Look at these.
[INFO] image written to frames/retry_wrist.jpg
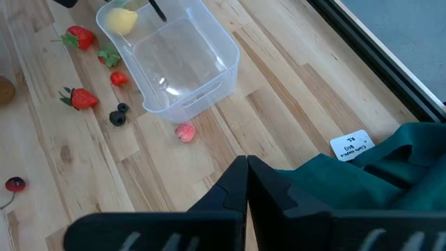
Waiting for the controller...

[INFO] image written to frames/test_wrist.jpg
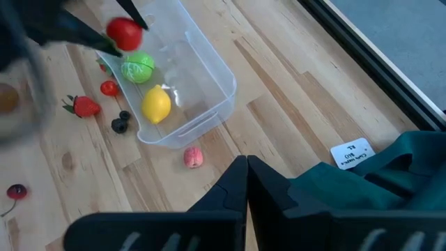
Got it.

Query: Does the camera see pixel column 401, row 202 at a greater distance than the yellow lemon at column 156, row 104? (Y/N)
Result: N
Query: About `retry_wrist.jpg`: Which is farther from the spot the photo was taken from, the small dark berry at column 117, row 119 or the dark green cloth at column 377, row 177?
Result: the small dark berry
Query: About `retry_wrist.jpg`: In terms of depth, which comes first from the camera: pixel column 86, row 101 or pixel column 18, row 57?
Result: pixel column 86, row 101
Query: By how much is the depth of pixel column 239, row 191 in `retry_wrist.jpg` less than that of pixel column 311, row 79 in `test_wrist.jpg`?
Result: 29.7cm
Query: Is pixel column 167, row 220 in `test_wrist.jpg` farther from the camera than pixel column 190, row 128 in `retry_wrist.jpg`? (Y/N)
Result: N
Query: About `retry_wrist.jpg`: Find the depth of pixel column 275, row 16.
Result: around 40.1cm
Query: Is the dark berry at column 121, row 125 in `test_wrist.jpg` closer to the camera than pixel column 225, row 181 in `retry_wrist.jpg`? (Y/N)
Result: N
